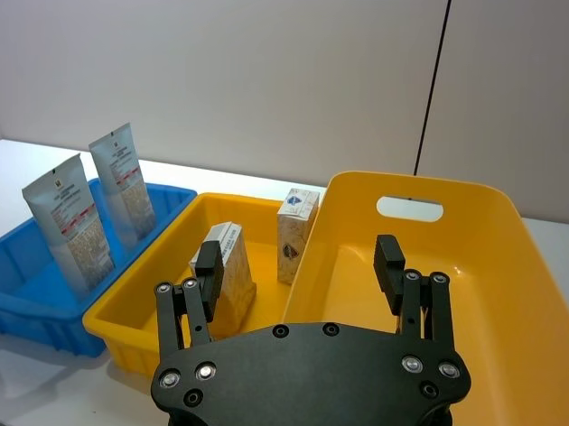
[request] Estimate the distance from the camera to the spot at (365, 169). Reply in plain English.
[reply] About 60.2 cm from the camera.
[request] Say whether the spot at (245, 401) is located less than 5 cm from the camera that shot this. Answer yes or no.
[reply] No.
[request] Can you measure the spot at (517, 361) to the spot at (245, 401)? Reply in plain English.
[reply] Roughly 31.1 cm.
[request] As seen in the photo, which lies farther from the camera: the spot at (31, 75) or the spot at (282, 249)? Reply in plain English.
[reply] It's the spot at (31, 75).
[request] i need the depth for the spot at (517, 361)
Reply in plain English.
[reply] About 30.9 cm.
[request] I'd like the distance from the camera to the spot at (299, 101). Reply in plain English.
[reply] Close to 57.0 cm.
